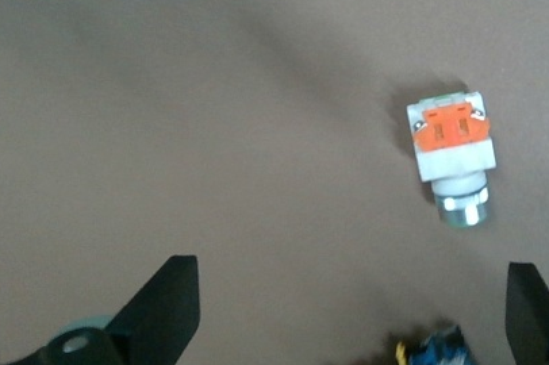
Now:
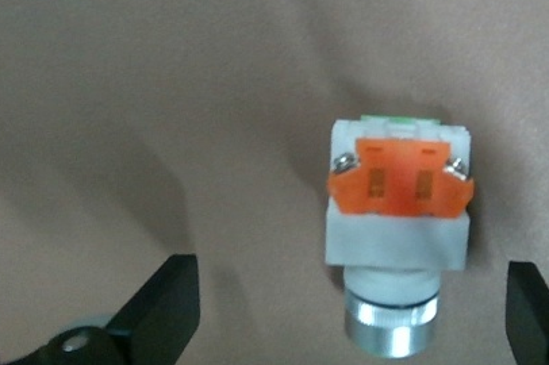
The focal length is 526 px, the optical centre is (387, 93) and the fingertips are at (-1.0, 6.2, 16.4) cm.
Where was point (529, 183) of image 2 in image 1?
[524, 114]
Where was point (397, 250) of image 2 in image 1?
[458, 165]
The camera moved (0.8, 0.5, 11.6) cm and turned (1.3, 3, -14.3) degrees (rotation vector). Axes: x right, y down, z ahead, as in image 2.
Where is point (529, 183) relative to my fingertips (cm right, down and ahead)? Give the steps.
Same point in image 1: (524, 114)
Lens distortion: small
With the camera's turn undone = (524, 114) rotated by (-1.3, -3, 14.3) degrees = (485, 155)
Parallax in x = 485 − 529 = -44 px
Pixels from centre = 485 − 387 = 98 px
Depth = (focal length × move right − pixels from centre × move ahead) ÷ parallax = (526 × 0.8 − 98 × 11.6) ÷ (-44) = (420.8 − 1136.8) ÷ (-44) = -716 ÷ (-44) = 16.3 cm
Right of the camera = (x − centre x) × depth ÷ focal length = (529 − 387) × 16.3 ÷ 526 = 4.4 cm
Down from the camera = (y − centre y) × depth ÷ focal length = (183 − 93) × 16.3 ÷ 526 = 2.8 cm
Offset = (right, down, depth) − fingertips = (4.4, 2.8, 16.3) − (-1.0, 6.2, 16.4) = (5.4, -3.4, -0.1) cm
Would closing now pinch that exact spot? no
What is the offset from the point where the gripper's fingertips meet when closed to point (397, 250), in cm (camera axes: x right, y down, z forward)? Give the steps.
Same point in image 1: (458, 165)
Lens distortion: small
With the camera's turn undone = (458, 165) rotated by (-1.3, -3, 14.3) degrees = (409, 189)
Parallax in y = 189 − 250 = -61 px
Pixels from centre = 189 − 93 = 96 px
Depth = (focal length × move down − pixels from centre × move ahead) ÷ parallax = (526 × 0.5 − 96 × 11.6) ÷ (-61) = (263 − 1113.6) ÷ (-61) = -850.6 ÷ (-61) = 13.9 cm
Right of the camera = (x − centre x) × depth ÷ focal length = (397 − 387) × 13.9 ÷ 526 = 0.3 cm
Down from the camera = (y − centre y) × depth ÷ focal length = (250 − 93) × 13.9 ÷ 526 = 4.1 cm
Offset = (right, down, depth) − fingertips = (0.3, 4.1, 13.9) − (-1.0, 6.2, 16.4) = (1.3, -2.1, -2.5) cm
Would closing now pinch that exact spot? no
